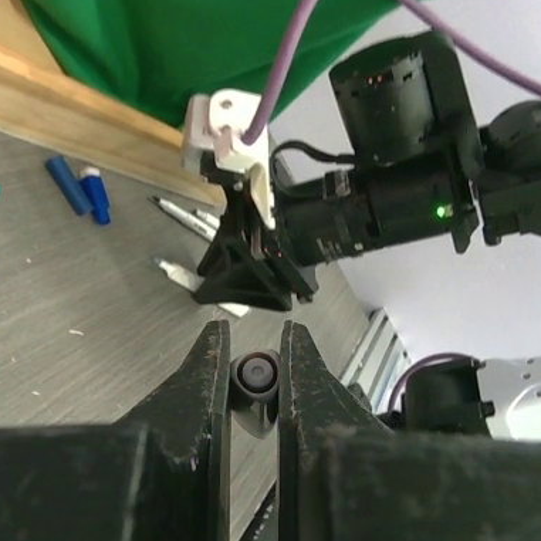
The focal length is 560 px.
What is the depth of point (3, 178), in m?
0.335
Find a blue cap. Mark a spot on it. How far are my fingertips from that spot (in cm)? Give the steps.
Where the fingertips would meet: pixel (251, 335), depth ≈ 14.9 cm
Blue cap: pixel (57, 169), depth ≈ 36.5 cm
Forward = object depth − fingertip depth = 36.5 − 14.9 = 21.6 cm
Right of the fingertips ≈ -13.1 cm
Down from the fingertips ≈ -8.4 cm
Total distance = √(forward² + right² + down²) = √(21.6² + (-13.1)² + (-8.4)²) = 26.6 cm
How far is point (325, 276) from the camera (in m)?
0.691
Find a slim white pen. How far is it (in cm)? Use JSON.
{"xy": [168, 206], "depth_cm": 45.5}
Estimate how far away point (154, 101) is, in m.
0.454
